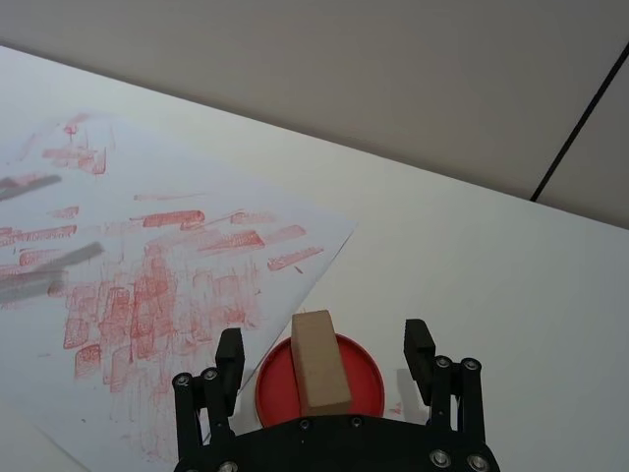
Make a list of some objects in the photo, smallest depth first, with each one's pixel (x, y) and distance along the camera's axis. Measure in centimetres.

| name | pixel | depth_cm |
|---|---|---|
| red round lid | [276, 389] | 19.3 |
| white paper sheet | [127, 251] | 25.4 |

